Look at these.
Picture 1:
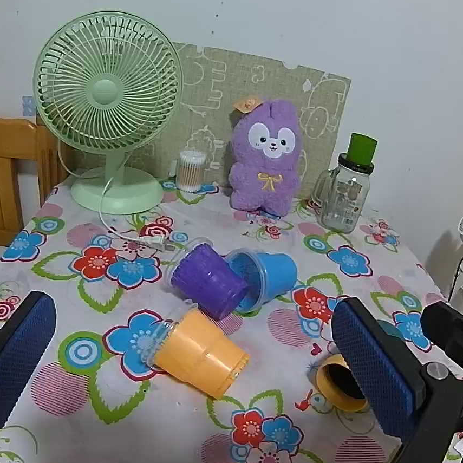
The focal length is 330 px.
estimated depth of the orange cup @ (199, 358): 26.2 cm
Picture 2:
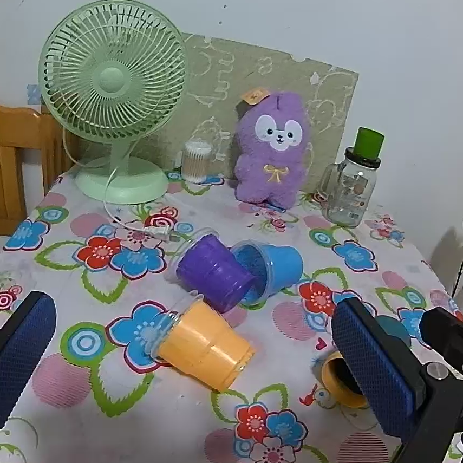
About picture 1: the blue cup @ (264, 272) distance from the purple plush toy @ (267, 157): 28.7 cm
